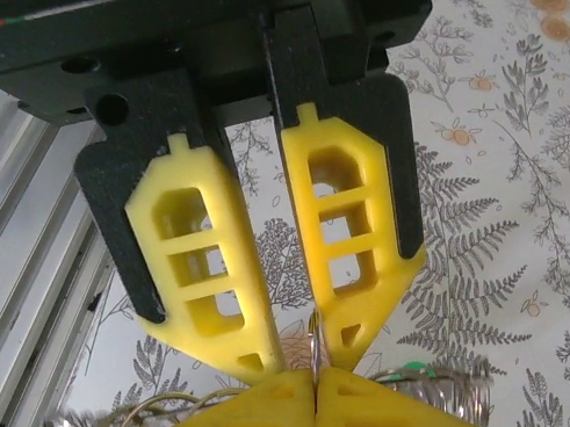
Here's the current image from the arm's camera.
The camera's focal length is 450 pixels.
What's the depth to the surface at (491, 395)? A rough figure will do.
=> 0.23 metres
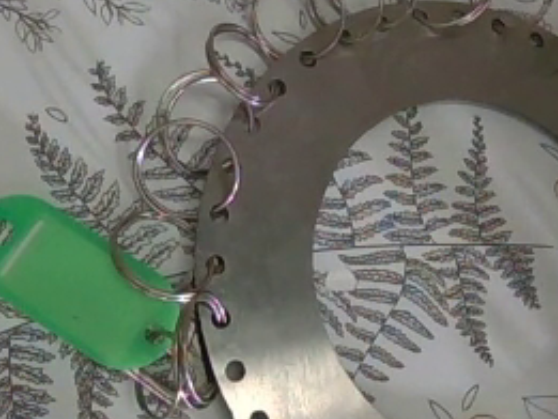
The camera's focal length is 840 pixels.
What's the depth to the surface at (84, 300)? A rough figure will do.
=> 0.17 metres
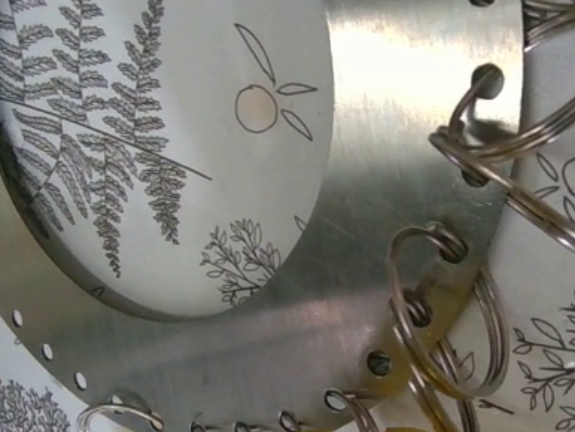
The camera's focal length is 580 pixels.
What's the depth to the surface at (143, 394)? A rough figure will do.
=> 0.12 metres
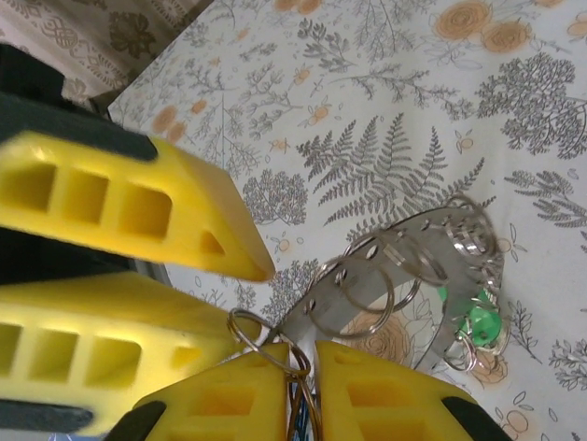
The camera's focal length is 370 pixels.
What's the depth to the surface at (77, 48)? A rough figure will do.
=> 0.54 metres
